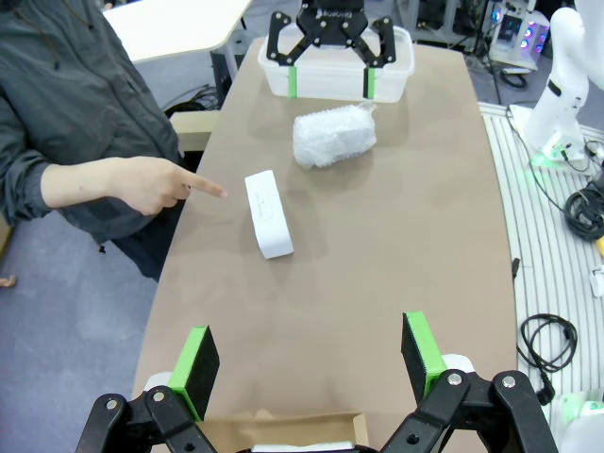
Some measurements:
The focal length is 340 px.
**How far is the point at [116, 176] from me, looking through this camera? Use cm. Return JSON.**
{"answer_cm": 42.7}

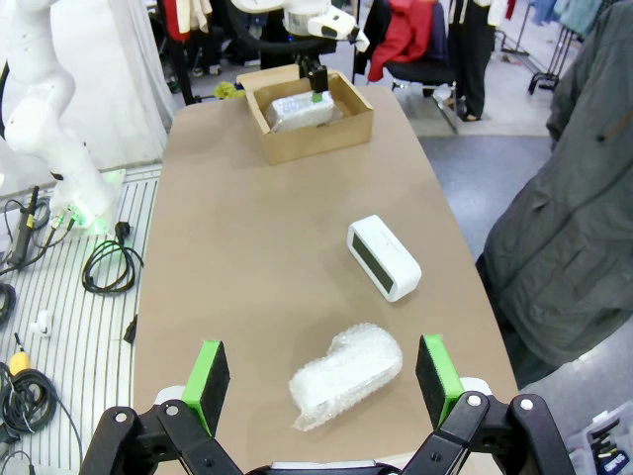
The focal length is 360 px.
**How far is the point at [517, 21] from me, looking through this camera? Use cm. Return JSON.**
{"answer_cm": 357.5}

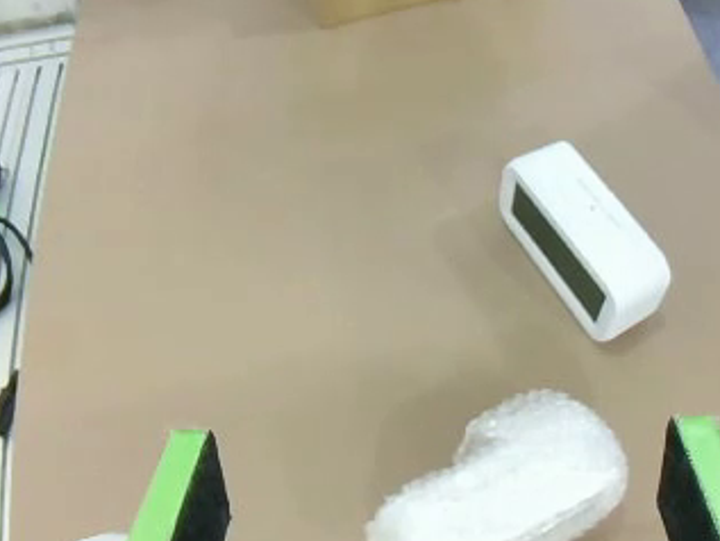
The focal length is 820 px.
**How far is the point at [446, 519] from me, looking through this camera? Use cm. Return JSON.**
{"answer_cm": 43.2}

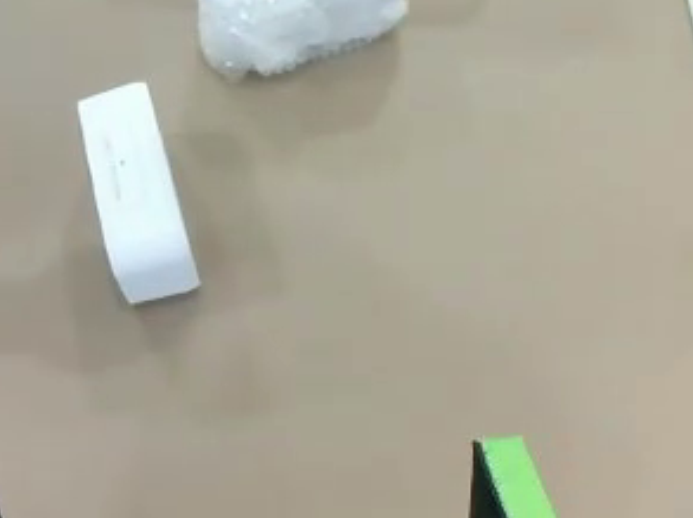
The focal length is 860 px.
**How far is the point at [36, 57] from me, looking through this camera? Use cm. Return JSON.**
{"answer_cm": 63.1}

